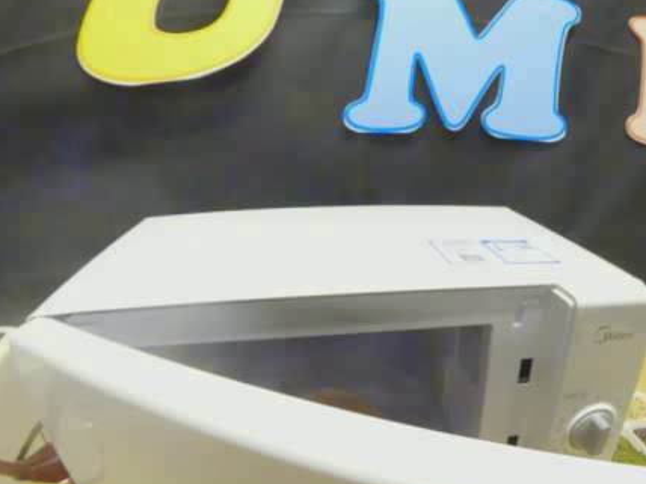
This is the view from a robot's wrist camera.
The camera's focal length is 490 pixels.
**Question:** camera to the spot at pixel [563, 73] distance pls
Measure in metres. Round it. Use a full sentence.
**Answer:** The spot at pixel [563, 73] has a depth from the camera of 0.68 metres.

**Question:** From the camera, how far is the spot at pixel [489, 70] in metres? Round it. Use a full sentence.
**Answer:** By my estimate, the spot at pixel [489, 70] is 0.68 metres from the camera.

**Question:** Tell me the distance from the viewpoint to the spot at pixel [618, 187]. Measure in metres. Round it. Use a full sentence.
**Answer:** The image puts the spot at pixel [618, 187] at a depth of 0.74 metres.

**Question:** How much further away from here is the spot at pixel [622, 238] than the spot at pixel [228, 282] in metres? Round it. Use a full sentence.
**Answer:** The extra depth of the spot at pixel [622, 238] over the spot at pixel [228, 282] is 0.44 metres.

